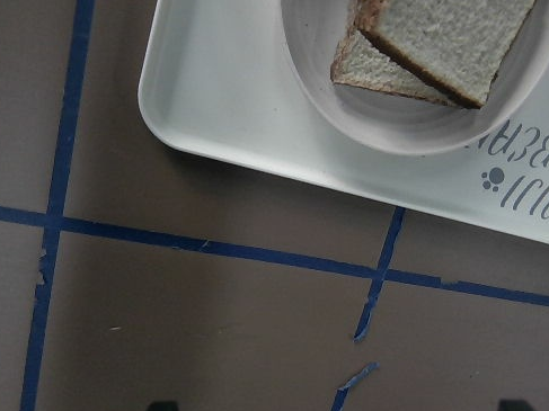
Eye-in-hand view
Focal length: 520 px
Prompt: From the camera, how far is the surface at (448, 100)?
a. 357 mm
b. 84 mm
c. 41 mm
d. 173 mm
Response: a

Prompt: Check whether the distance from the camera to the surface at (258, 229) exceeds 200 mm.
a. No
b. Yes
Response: b

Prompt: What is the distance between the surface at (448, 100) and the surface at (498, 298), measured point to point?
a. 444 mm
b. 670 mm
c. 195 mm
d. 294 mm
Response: c

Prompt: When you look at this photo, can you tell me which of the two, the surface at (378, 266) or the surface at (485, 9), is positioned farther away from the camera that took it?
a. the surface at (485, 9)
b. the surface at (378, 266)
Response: b

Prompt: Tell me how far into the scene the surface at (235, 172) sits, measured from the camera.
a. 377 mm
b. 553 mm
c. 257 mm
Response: a

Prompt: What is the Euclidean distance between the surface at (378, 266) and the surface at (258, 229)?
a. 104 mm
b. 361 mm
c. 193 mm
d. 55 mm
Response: a

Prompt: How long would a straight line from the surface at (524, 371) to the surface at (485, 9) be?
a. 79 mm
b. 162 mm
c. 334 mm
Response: c

